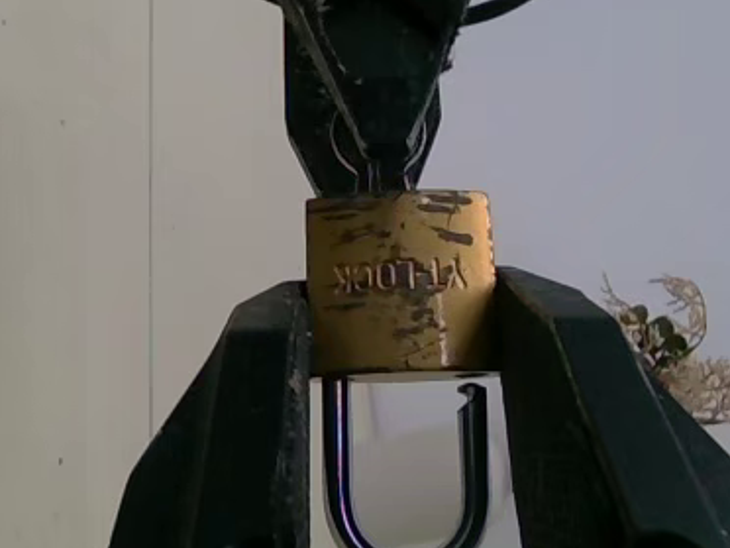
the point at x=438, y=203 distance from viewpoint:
9.7 cm
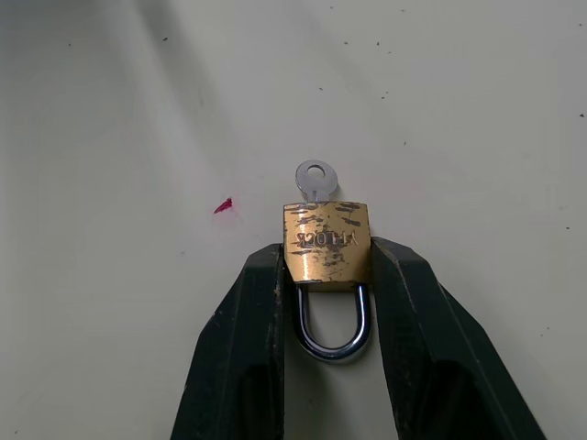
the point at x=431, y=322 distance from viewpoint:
6.5 cm
